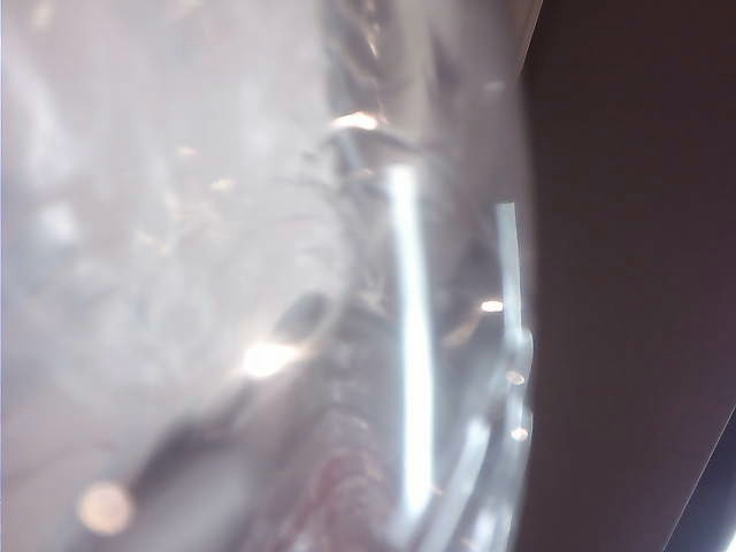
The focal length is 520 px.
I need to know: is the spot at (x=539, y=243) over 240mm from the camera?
yes
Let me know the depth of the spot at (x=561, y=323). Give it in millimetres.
558mm
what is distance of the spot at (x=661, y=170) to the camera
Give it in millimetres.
499mm
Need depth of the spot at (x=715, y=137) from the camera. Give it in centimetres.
47.7cm
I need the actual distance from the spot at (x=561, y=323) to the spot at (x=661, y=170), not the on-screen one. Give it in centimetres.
17.8cm
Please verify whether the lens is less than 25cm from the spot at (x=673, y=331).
no
